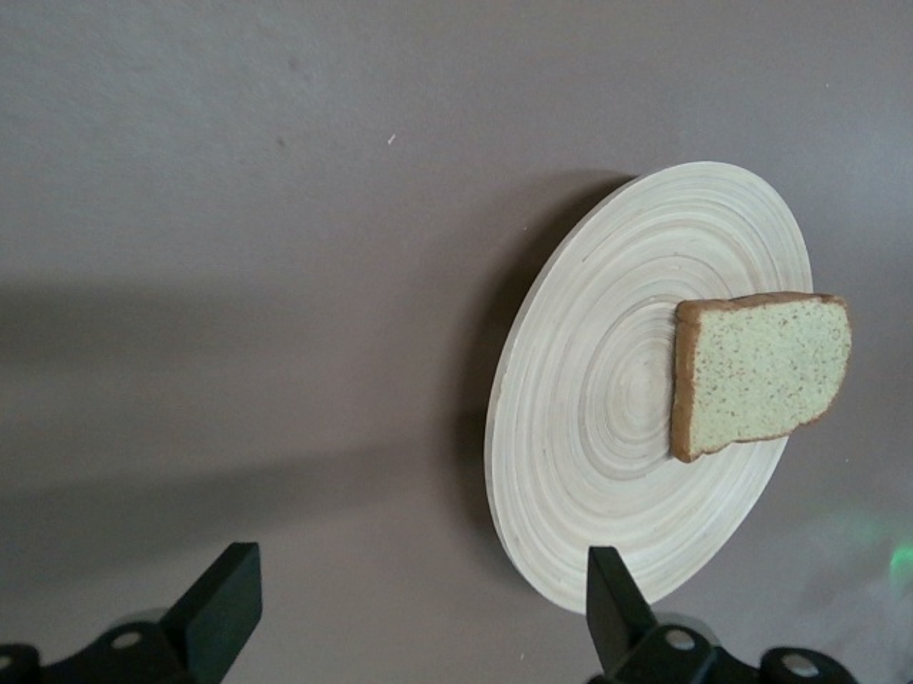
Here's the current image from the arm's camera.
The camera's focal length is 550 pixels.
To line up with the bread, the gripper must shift right.
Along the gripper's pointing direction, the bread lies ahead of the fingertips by 22.5 cm.
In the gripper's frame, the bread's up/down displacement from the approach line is 3.6 cm up.
